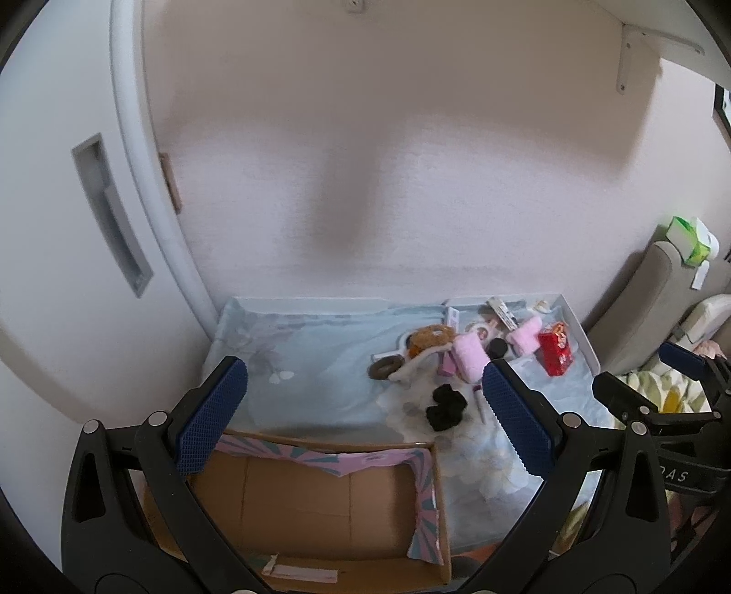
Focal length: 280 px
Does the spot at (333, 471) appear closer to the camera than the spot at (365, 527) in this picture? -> No.
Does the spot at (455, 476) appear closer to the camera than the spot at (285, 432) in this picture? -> Yes.
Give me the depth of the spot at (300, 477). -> 32.6 centimetres.
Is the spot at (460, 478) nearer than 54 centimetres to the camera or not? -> Yes.
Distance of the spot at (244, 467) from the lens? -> 32.7 centimetres.
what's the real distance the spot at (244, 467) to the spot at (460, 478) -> 30.6 centimetres.
